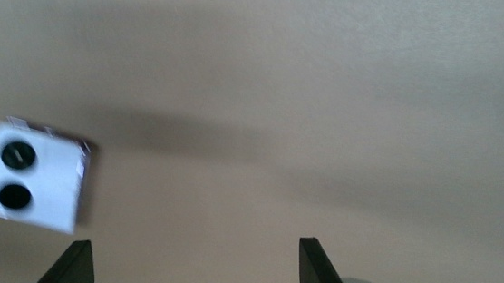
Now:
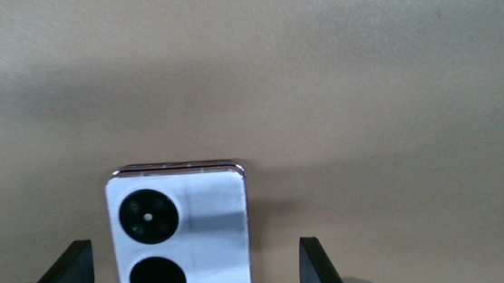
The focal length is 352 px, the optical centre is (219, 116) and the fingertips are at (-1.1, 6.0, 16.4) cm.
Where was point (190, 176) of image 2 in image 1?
[50, 142]
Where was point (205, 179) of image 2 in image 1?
[59, 147]
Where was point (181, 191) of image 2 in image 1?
[43, 150]
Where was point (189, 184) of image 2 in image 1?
[48, 148]
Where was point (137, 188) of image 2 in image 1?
[18, 138]
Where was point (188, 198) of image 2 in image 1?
[46, 155]
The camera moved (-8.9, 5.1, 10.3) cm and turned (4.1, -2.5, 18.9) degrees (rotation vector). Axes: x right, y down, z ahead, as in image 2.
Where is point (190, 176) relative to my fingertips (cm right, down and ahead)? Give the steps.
Same point in image 1: (50, 142)
Lens distortion: small
Without the rotation = (50, 142) rotated by (-4.1, 2.5, -18.9) degrees = (88, 217)
Disparity in x = 88 - 190 = -102 px
Pixels from centre = 88 - 219 = -131 px
Depth = (focal length · move right - pixels from centre · move ahead) / disparity = (352 · (-8.9) - (-131) · 10.3) / (-102) = (-3132.8 - (-1349.3)) / (-102) = -1783.5 / (-102) = 17.5 cm
Right of the camera = (x - centre x) · depth / focal length = (190 - 219) · 17.5 / 352 = -1.4 cm
Down from the camera = (y - centre y) · depth / focal length = (176 - 116) · 17.5 / 352 = 3.0 cm
From the fingertips = (right, down, depth) - fingertips = (-1.4, 3.0, 17.5) - (-1.1, 6.0, 16.4) = (-0.3, -3.0, 1.1) cm
Between the fingers? no
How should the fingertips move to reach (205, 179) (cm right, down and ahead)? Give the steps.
Same point in image 1: (59, 147)
Lens distortion: small
Without the rotation = (59, 147) rotated by (-4.1, 2.5, -18.9) degrees = (97, 219)
Disparity in x = 97 - 205 = -108 px
Pixels from centre = 97 - 219 = -122 px
Depth = (focal length · move right - pixels from centre · move ahead) / disparity = (352 · (-8.9) - (-122) · 10.3) / (-108) = (-3132.8 - (-1256.6)) / (-108) = -1876.2 / (-108) = 17.4 cm
Right of the camera = (x - centre x) · depth / focal length = (205 - 219) · 17.4 / 352 = -0.7 cm
Down from the camera = (y - centre y) · depth / focal length = (179 - 116) · 17.4 / 352 = 3.1 cm
From the fingertips = (right, down, depth) - fingertips = (-0.7, 3.1, 17.4) - (-1.1, 6.0, 16.4) = (0.4, -2.9, 1.0) cm
Between the fingers? no
